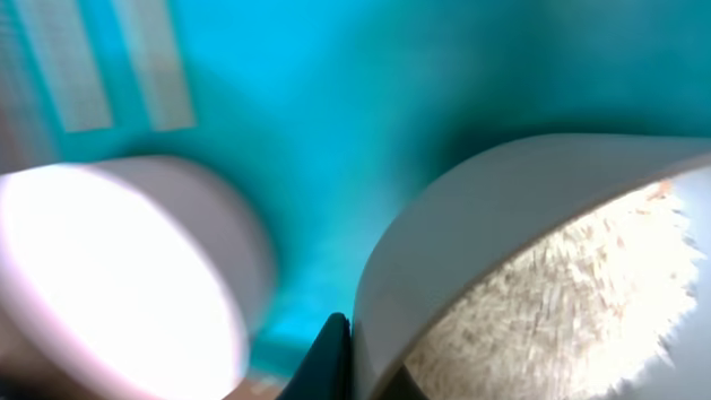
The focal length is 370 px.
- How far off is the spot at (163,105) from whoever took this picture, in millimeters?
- 162 millimeters
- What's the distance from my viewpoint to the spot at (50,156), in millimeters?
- 206 millimeters
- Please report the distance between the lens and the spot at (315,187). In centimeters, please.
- 15.2 centimeters
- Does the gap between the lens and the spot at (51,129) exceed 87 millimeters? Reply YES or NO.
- YES
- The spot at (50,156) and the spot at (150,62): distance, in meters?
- 0.107 meters
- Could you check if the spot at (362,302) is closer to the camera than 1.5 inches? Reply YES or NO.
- NO
